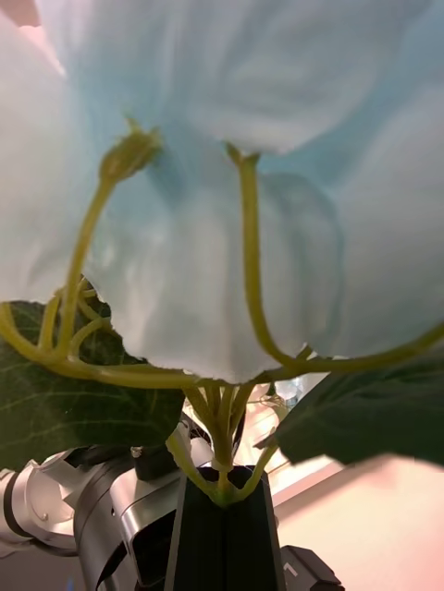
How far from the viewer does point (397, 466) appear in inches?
20.65

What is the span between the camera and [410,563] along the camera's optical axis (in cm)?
40.9

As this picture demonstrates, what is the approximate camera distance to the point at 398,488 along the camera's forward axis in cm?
49.6

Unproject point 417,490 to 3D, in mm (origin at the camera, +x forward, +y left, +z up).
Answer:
(479, -267, -259)

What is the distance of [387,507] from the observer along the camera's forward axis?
0.48m

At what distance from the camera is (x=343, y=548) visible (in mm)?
460

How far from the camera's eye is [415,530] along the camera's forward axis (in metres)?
0.44

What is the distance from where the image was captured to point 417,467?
50.8cm

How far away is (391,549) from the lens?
431 mm

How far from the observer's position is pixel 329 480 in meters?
0.56

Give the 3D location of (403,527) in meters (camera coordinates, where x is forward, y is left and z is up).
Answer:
(0.447, -0.232, -0.288)

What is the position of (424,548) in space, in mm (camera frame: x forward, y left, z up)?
(417, -240, -292)
